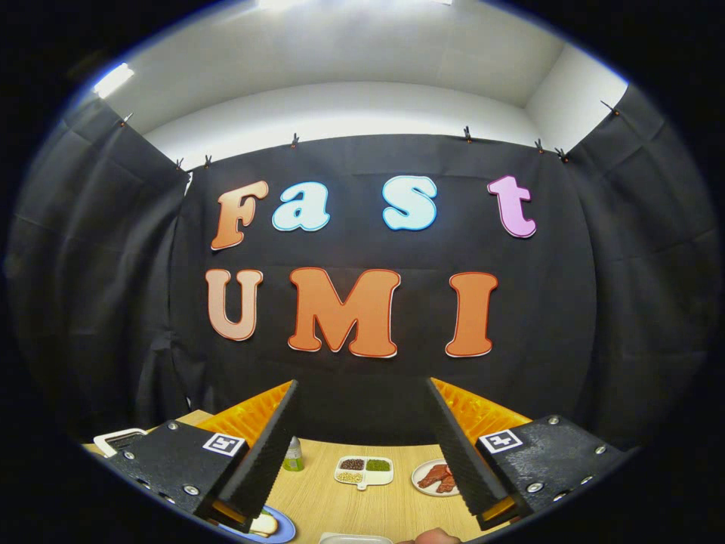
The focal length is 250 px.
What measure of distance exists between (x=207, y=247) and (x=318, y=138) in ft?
2.481

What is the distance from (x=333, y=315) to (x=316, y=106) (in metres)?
1.241

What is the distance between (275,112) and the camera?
42.27 inches

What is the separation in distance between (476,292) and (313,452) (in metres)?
0.776

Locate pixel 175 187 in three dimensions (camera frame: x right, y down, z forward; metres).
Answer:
(-1.032, -0.554, 1.005)

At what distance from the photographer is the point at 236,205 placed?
3.071 ft

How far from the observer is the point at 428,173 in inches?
30.32

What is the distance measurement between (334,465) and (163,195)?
1.556 meters

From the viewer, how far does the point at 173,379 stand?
2.751ft

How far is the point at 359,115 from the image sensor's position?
3.316 ft

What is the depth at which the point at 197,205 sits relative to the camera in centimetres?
100.6

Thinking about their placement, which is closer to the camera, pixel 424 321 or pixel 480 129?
pixel 424 321

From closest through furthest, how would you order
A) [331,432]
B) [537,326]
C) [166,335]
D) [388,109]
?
[537,326] < [331,432] < [166,335] < [388,109]

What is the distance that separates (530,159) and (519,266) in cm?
51.3

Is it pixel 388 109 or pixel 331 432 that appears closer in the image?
pixel 331 432

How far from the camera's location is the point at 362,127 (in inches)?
39.22

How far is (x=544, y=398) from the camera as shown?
569 millimetres

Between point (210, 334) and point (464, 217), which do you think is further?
point (210, 334)

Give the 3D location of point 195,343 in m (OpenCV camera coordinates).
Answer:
(-0.781, 0.373, 0.924)

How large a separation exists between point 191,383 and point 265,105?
1.840m

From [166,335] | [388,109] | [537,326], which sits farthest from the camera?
[388,109]

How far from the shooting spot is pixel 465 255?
27.80 inches

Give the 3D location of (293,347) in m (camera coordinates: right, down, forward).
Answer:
(-0.238, 0.297, 0.791)
